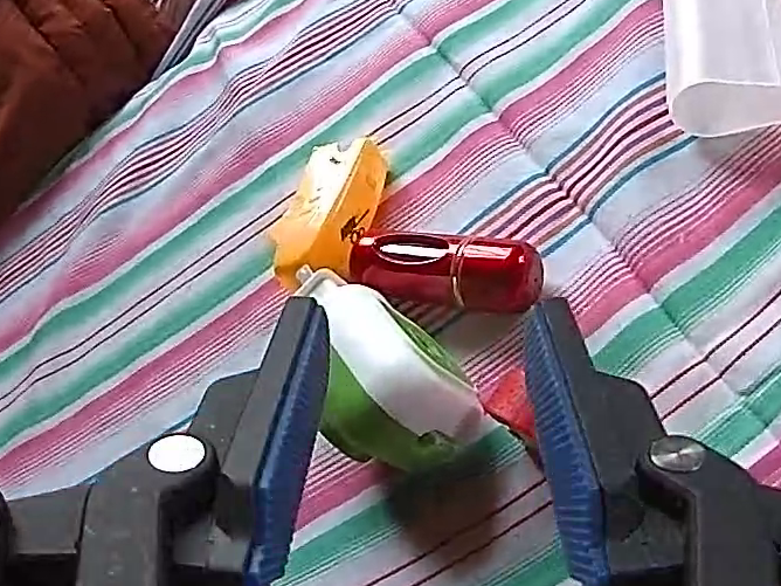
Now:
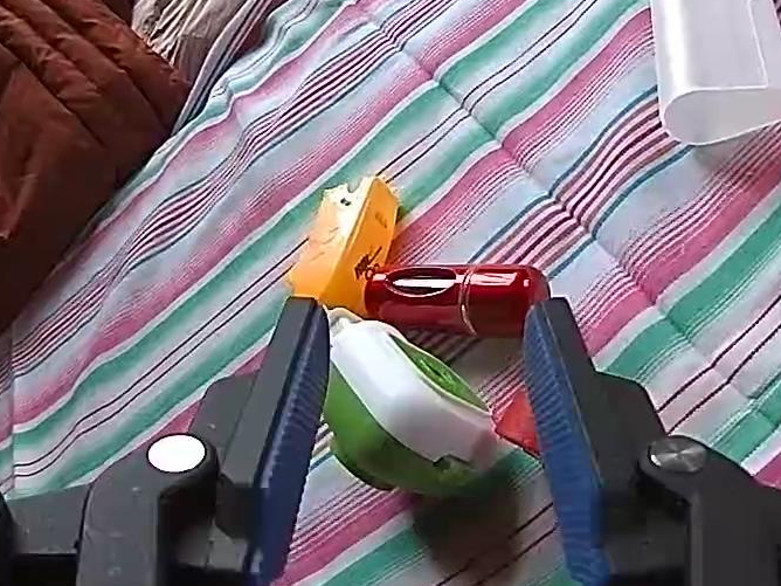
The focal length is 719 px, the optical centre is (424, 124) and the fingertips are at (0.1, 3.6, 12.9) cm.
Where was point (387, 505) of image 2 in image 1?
[359, 476]
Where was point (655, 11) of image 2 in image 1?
out of view
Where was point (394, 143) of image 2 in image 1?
[387, 106]
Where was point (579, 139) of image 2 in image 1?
[580, 120]
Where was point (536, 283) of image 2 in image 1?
[530, 260]
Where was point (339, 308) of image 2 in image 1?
[323, 268]
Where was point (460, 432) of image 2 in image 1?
[447, 407]
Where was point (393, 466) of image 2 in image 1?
[375, 438]
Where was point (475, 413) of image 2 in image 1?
[464, 389]
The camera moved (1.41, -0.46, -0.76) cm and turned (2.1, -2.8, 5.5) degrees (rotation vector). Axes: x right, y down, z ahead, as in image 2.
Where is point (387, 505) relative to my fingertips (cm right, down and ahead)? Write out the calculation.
Match in image 1: (359, 476)
Lens distortion: significant, but it mostly cancels in the depth
Corrected for the turn = (359, 476) rotated by (-2.1, 2.8, -5.5) degrees = (429, 511)
Shift in x = 429 - 387 = 42 px
Pixels from centre = 429 - 424 = 5 px
Depth = (focal length * move right - pixels from centre * move ahead) / shift = (719 * 1.41 - 5 * (-0.76)) / 42 = (1013.79 - (-3.8)) / 42 = 1017.59 / 42 = 24.2 cm
Right of the camera ~ -1.4 cm
Down from the camera ~ 14.2 cm
From the fingertips = (right, down, depth) - fingertips = (-1.4, 14.2, 24.2) - (0.1, 3.6, 12.9) = (-1.5, 10.6, 11.3) cm
Between the fingers? no
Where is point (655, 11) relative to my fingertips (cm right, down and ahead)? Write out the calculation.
Match in image 1: out of view, so can't triangulate
Estimated depth ~ 29.7 cm
Right of the camera ~ 10.0 cm
Down from the camera ~ -4.9 cm
From the fingertips = (right, down, depth) - fingertips = (10.0, -4.9, 29.7) - (0.1, 3.6, 12.9) = (9.9, -8.5, 16.8) cm
Between the fingers? no
